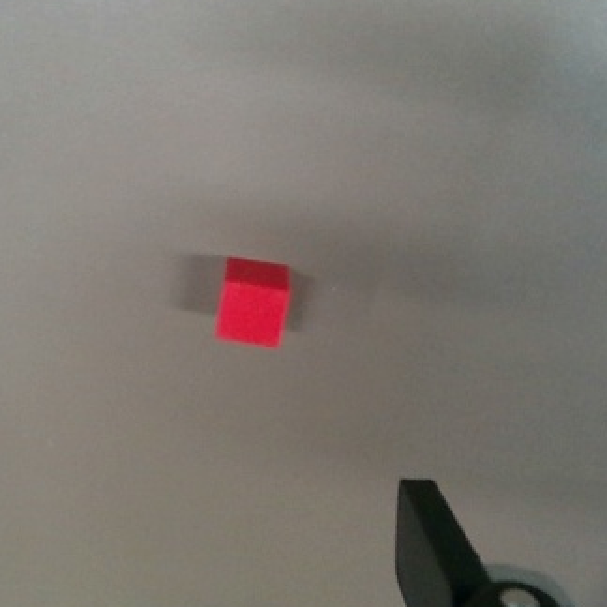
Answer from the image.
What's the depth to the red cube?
Roughly 374 millimetres.
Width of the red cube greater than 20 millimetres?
Yes.
